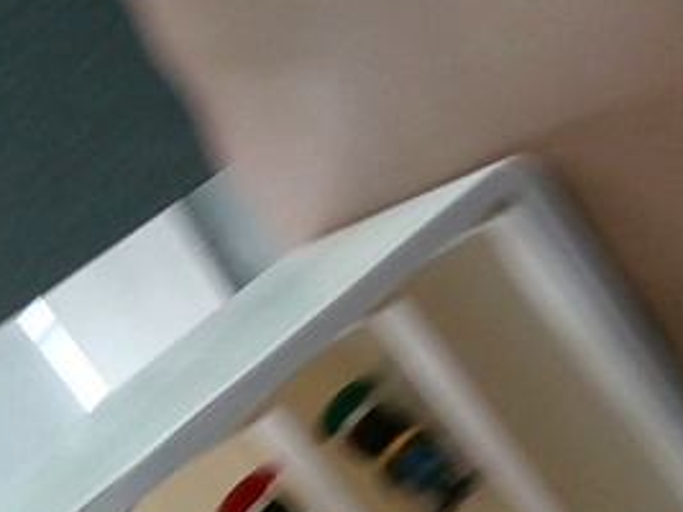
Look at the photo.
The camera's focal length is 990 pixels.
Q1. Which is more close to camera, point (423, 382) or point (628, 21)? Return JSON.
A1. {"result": "point (628, 21)"}

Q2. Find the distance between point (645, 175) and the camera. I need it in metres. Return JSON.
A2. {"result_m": 0.367}

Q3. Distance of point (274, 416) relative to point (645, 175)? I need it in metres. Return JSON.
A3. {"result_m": 0.167}

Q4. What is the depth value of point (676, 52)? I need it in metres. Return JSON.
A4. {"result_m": 0.313}

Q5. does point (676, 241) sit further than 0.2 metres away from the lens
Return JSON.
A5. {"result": true}

